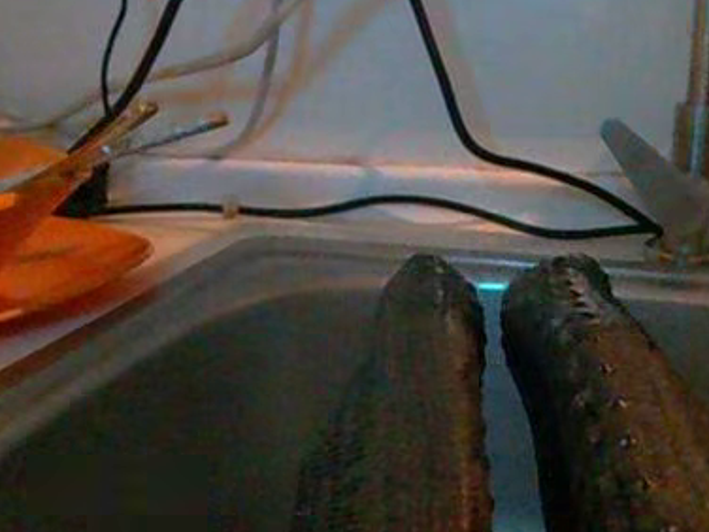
Input: Does point [217, 172] lie farther from the camera than point [291, 300]?
Output: yes
Input: I'd like the distance from the camera to point [657, 353]. No need to be exact.
Output: about 73 millimetres
Input: Can you tell how far point [523, 53] is from the camera? No need to be exact.
Output: about 446 millimetres
Input: 58 millimetres: is point [532, 282] farther than that from the camera?
Output: yes
Input: Say the depth of point [300, 6]. No need to be exact.
Output: about 485 millimetres
Input: What's the camera depth reading for point [91, 282]? No need to be exact.
Output: about 376 millimetres
